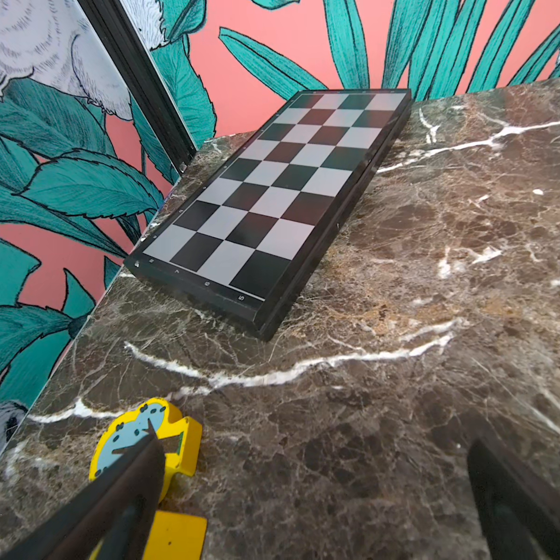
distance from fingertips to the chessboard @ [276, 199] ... 19.2 centimeters
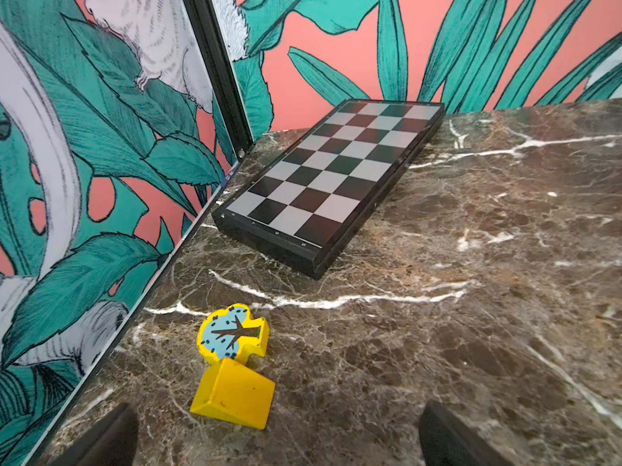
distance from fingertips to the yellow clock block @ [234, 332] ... 13.2 centimeters
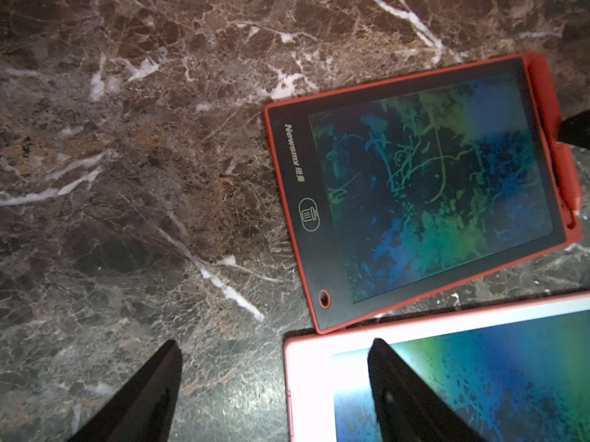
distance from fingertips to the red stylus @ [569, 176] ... 25.9 centimeters
